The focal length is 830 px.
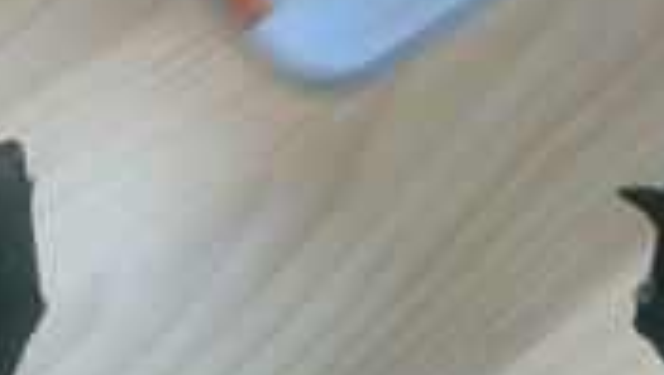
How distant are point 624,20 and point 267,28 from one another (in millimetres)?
108

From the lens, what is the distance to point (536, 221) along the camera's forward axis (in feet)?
0.744

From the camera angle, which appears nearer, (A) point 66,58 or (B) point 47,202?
(B) point 47,202

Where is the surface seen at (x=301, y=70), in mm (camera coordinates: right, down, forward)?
(-9, -34, 239)

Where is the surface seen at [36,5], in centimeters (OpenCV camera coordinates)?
(-9.4, -5.8, 25.8)

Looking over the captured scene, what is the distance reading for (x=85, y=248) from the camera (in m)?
0.223

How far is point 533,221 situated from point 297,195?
65mm

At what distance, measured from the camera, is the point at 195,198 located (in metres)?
0.229

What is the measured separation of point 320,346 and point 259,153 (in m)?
0.059

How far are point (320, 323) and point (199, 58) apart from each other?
9.1cm

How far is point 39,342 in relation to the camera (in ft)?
0.693

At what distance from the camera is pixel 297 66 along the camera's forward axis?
23.9 cm

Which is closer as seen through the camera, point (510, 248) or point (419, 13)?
point (510, 248)

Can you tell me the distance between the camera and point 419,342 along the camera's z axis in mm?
212

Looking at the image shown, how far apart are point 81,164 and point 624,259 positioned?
0.152 m

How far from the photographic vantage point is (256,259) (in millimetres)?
221

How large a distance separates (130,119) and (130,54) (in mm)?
23

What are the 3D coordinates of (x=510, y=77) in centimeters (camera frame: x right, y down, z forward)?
(5.2, -3.2, 24.6)

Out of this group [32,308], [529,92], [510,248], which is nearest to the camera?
[32,308]

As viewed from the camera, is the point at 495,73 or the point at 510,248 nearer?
the point at 510,248

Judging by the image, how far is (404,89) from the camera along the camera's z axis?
245 millimetres

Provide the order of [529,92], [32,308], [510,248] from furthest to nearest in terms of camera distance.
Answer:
[529,92] > [510,248] > [32,308]

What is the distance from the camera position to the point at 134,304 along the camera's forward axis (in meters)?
0.216
